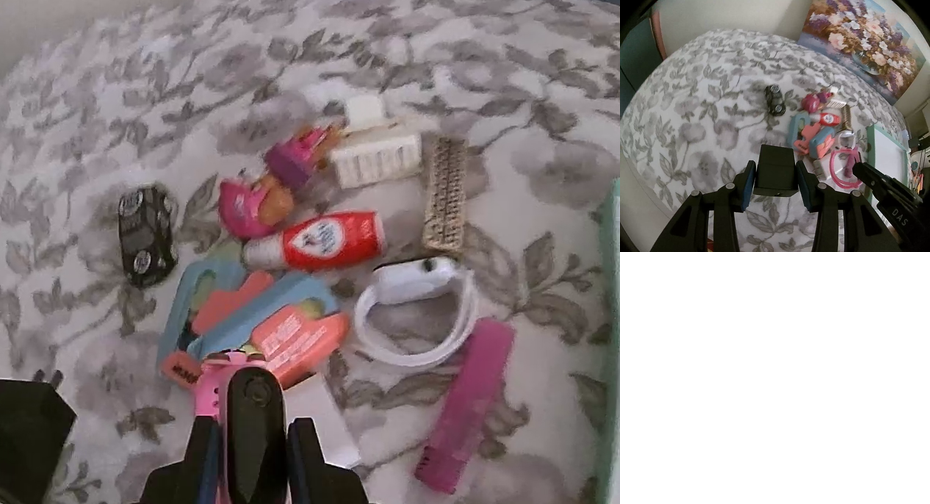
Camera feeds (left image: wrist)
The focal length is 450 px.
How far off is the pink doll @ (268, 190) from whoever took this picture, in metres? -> Roughly 0.247 metres.
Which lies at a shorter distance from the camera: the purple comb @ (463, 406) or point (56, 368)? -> The purple comb @ (463, 406).
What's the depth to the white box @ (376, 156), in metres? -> Roughly 0.250 metres.
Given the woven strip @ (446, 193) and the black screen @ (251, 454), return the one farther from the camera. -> The woven strip.
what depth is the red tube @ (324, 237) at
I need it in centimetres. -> Roughly 23.2 centimetres.
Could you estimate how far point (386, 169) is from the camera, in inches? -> Roughly 10.2 inches.
